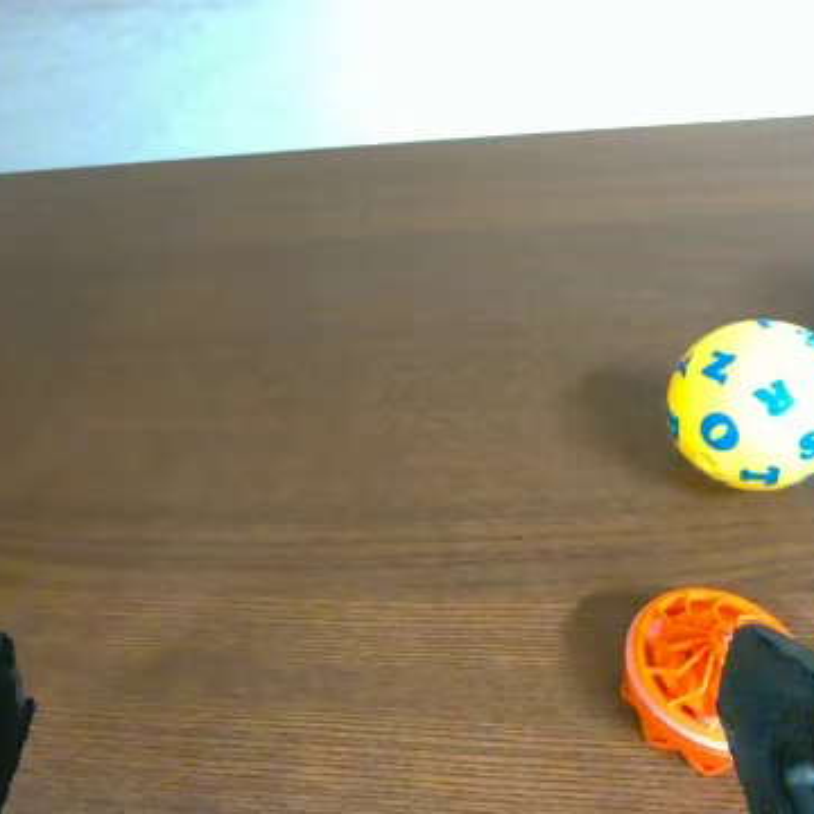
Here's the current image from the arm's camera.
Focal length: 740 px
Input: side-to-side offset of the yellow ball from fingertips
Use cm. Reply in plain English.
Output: It comes to 13.4 centimeters right.
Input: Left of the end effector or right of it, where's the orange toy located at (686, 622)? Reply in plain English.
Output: Confirmed: right.
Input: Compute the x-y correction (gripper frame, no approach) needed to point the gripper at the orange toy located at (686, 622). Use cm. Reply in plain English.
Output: Shift 9.6 centimeters right and 8.8 centimeters down.
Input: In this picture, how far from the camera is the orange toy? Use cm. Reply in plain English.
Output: About 22.8 centimeters.
